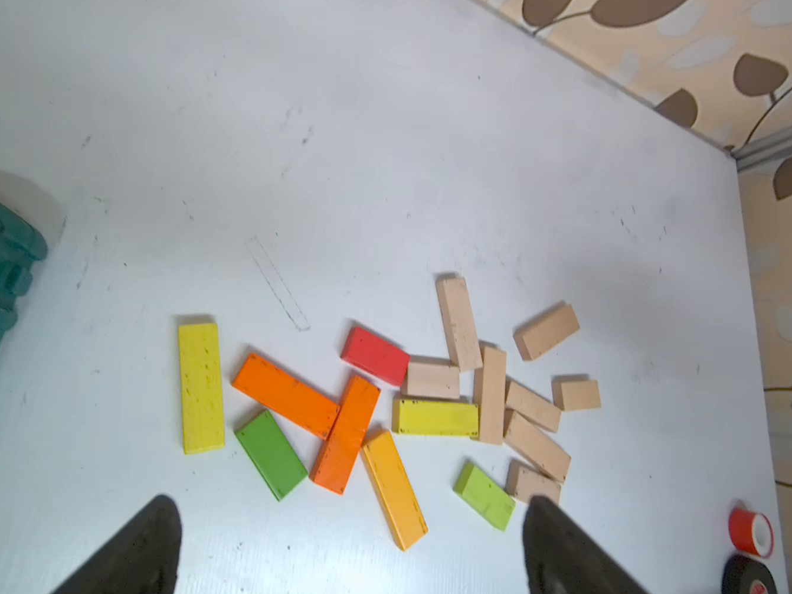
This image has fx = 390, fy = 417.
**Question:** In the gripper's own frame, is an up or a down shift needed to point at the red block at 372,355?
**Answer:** down

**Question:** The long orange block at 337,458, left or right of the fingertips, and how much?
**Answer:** 0.013 metres to the left

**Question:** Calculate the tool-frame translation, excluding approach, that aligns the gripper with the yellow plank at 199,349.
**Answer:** 0.118 metres to the left; 0.085 metres down

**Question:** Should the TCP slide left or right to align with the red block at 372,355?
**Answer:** right

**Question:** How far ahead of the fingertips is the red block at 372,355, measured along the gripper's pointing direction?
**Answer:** 0.231 metres

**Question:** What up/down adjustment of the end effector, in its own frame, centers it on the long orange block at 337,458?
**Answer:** 0.173 metres down

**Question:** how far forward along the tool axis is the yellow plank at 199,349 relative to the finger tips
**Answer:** 0.190 metres

